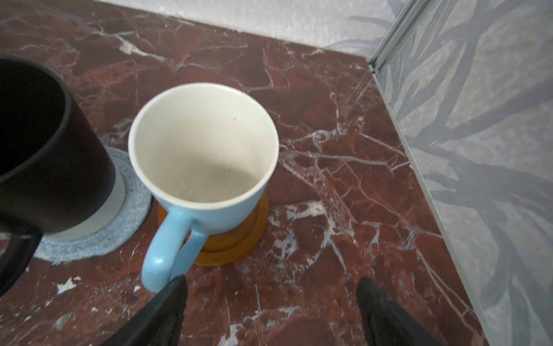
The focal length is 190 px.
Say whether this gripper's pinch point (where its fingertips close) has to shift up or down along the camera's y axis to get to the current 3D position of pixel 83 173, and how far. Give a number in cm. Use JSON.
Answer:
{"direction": "up", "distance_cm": 5.1}

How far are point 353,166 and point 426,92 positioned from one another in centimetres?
24.1

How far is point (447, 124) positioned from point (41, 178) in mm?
486

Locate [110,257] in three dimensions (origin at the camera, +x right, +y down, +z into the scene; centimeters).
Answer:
(-14.1, 6.8, 17.1)

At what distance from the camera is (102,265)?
168 millimetres

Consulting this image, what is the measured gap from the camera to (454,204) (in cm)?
31.3

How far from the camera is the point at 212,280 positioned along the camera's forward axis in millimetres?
180

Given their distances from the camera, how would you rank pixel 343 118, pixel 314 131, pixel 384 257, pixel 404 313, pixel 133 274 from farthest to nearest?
pixel 343 118, pixel 314 131, pixel 384 257, pixel 133 274, pixel 404 313

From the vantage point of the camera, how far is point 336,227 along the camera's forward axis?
0.231 metres

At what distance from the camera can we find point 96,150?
13.9cm

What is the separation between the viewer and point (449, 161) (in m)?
0.324

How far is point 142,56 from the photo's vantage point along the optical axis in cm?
28.7

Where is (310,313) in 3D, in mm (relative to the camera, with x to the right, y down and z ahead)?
(39, 123, 185)

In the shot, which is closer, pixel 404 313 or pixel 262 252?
pixel 404 313

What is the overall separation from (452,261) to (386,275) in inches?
4.01

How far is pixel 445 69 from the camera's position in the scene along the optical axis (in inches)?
13.36

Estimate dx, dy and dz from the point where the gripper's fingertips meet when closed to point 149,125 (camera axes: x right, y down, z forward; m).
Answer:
(-0.071, -0.077, 0.018)

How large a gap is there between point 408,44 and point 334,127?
28.5 centimetres

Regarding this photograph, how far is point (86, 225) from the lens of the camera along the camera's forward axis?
0.524 ft

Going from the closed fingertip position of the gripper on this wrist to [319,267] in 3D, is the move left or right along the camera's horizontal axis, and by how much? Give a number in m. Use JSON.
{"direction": "right", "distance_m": 0.052}

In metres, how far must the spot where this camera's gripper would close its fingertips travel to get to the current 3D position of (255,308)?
0.104

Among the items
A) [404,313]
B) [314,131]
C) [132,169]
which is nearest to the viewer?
[404,313]

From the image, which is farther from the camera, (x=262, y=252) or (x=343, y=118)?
(x=343, y=118)

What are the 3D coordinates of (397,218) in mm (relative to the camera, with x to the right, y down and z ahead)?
(169, 54, 256)

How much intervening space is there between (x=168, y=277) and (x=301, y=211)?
0.541 ft

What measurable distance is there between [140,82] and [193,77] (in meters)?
0.071

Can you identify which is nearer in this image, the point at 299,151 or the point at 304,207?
the point at 304,207
